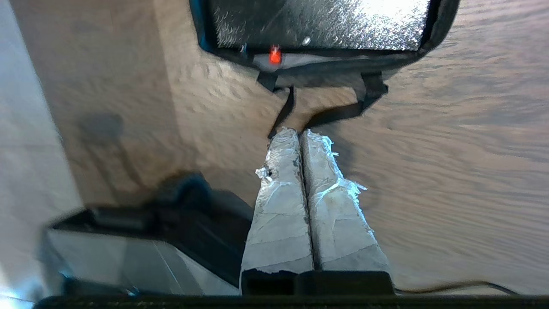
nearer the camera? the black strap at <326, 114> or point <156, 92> That would be the black strap at <326, 114>.
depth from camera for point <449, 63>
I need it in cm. Depth: 42.1cm.
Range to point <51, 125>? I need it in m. Estimated at 0.691m.
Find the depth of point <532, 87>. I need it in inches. Roughly 15.9in from the viewpoint.
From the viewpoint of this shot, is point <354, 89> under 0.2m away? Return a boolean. false
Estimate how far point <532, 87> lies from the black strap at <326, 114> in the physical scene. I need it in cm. That's roughly 30.3cm.
